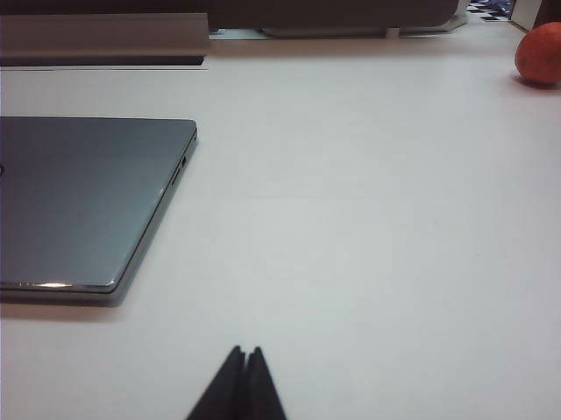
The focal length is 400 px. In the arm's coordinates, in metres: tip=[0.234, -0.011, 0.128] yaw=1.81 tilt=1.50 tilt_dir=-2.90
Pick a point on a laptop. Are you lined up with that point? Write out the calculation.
Laptop: at (88, 184)
Spot straight below the gripper: below the picture
Offset right in the picture: about -0.156 m
Offset up in the picture: about 0.216 m
Picture right, in the arm's axes = (cos(yaw), sin(yaw)) = (cos(1.81), sin(1.81)) = (-0.237, 0.972)
Picture up, in the arm's axes = (-sin(yaw), cos(yaw)) = (-0.972, -0.237)
Move = offset right * picture right + offset up * picture up = -0.156 * (-0.237, 0.972) + 0.216 * (-0.972, -0.237) = (-0.173, -0.203) m
Goal = tip + move = (0.234, -0.011) + (-0.173, -0.203) = (0.061, -0.214) m
Length of the move = sqrt((-0.173)^2 + (-0.203)^2) = 0.267 m
Lined up (within 0.02 m)? 0.267 >= 0.02, so no
